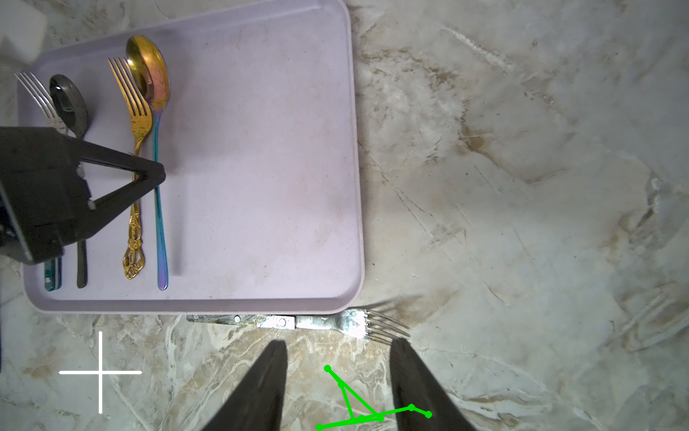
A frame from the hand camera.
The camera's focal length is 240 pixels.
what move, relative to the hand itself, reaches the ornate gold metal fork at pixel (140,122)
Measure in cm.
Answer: 21.0 cm left, 5.5 cm up, 20.0 cm forward
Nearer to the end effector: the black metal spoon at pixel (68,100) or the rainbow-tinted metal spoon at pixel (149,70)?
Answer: The rainbow-tinted metal spoon
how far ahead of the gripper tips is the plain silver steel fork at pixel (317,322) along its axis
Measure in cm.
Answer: About 9.7 cm
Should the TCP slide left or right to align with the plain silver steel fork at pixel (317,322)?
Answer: Left
